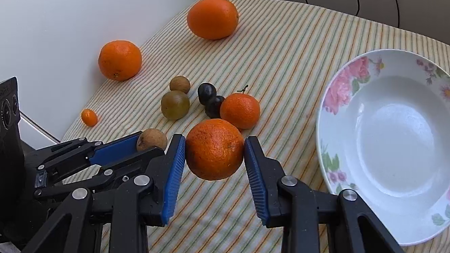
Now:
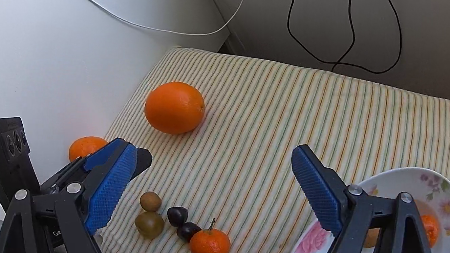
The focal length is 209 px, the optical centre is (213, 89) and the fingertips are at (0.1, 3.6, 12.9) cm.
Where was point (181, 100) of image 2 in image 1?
[222, 9]
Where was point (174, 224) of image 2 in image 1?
[203, 101]
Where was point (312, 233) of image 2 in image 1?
[338, 84]
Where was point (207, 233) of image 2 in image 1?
[239, 93]
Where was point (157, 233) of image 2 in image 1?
[183, 113]
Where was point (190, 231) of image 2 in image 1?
[220, 100]
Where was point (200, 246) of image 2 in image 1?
[233, 103]
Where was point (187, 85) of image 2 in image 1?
[227, 2]
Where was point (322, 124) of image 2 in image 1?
[333, 35]
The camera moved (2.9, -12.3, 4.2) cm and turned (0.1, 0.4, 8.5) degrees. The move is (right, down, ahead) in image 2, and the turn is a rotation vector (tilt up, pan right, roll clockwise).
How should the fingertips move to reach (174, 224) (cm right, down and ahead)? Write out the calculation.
Same point in image 1: (203, 101)
Lens distortion: too large to triangulate
Estimated depth ≈ 17.4 cm
Right of the camera ≈ -3.9 cm
Down from the camera ≈ 13.6 cm
Offset = (right, down, depth) - fingertips = (-3.9, 13.6, 17.4) - (0.1, 3.6, 12.9) = (-4.0, 10.0, 4.5) cm
Between the fingers? no
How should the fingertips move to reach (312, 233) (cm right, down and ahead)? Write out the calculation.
Same point in image 1: (338, 84)
Lens distortion: too large to triangulate
Estimated depth ≈ 10.9 cm
Right of the camera ≈ 7.1 cm
Down from the camera ≈ 10.3 cm
Offset = (right, down, depth) - fingertips = (7.1, 10.3, 10.9) - (0.1, 3.6, 12.9) = (7.0, 6.7, -2.0) cm
Between the fingers? no
